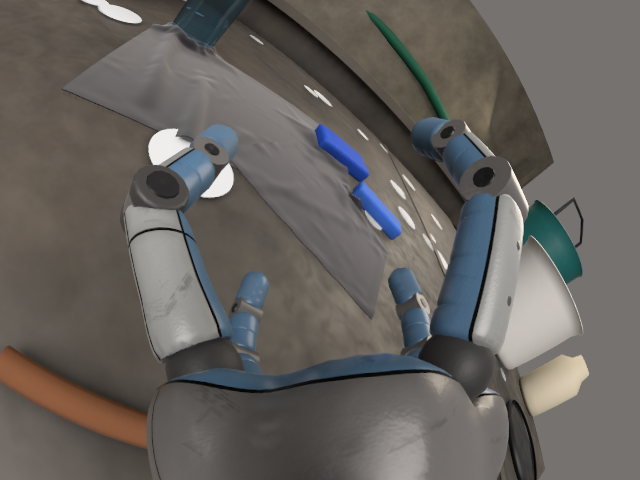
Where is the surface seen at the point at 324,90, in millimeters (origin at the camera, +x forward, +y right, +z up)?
(1239, 22, 737)

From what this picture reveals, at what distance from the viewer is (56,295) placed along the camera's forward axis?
10.7cm

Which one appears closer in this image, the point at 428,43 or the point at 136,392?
the point at 136,392

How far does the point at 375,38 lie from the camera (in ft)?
6.727

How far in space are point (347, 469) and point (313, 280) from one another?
0.277m

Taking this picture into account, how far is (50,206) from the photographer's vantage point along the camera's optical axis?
126 millimetres

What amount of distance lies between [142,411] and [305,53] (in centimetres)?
148.8

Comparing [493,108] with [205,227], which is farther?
[493,108]

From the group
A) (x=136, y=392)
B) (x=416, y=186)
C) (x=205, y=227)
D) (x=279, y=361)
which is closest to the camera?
(x=136, y=392)

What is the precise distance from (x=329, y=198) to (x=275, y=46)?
3.820 feet

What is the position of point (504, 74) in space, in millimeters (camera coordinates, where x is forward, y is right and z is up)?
(2125, 1951, 1750)

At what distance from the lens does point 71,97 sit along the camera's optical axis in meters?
0.172

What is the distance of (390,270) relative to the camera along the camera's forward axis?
1.553 feet

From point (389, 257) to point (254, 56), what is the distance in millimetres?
737

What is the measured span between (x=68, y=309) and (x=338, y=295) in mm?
266

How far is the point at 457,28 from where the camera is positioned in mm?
1892

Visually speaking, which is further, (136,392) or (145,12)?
(145,12)

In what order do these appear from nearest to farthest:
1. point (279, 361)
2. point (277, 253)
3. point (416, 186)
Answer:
point (279, 361) < point (277, 253) < point (416, 186)

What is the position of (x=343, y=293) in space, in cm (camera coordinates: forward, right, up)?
(32.7, 2.8, -6.4)

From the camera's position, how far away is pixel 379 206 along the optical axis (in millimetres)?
539

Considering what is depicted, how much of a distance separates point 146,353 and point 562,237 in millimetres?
1644

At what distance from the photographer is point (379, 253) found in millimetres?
475

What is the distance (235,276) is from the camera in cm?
22.5
